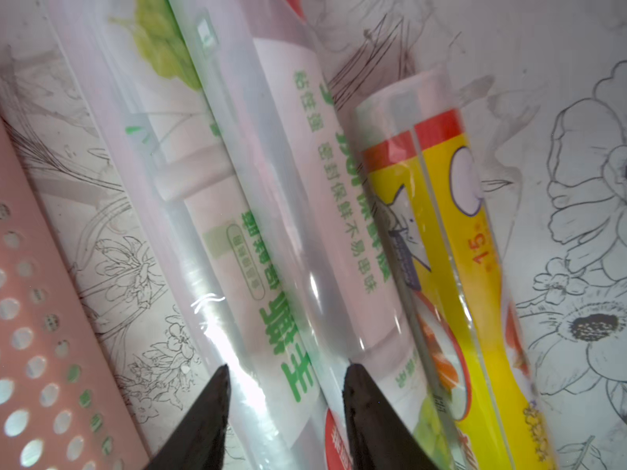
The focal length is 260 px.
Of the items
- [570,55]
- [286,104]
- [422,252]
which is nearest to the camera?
[286,104]

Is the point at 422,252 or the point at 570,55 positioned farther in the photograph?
the point at 570,55

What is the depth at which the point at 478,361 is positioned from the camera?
0.117 metres

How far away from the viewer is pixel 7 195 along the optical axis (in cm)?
12.2

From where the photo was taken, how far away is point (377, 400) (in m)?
0.078

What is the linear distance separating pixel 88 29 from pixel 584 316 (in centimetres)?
25.7

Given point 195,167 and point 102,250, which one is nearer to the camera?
point 195,167

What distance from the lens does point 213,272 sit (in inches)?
3.92

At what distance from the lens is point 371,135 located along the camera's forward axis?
109 millimetres

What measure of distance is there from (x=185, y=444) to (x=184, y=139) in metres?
0.089

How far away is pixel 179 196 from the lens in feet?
0.312

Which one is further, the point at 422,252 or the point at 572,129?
the point at 572,129

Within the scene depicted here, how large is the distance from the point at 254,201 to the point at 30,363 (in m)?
0.131

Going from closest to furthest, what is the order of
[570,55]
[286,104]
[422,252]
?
[286,104]
[422,252]
[570,55]

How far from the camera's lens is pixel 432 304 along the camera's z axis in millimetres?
118

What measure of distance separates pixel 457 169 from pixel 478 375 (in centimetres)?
8.1

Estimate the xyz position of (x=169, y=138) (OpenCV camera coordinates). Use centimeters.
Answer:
(-5.3, -3.3, 9.2)

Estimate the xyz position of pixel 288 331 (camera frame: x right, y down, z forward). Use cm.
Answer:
(-1.1, 3.8, 11.2)

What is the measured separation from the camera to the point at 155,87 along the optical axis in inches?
3.56

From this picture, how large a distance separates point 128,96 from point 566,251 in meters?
0.213

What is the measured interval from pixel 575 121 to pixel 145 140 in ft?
0.636

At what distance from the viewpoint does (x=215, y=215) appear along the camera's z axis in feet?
0.327

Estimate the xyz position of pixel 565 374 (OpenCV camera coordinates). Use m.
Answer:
(0.139, 0.072, 0.162)
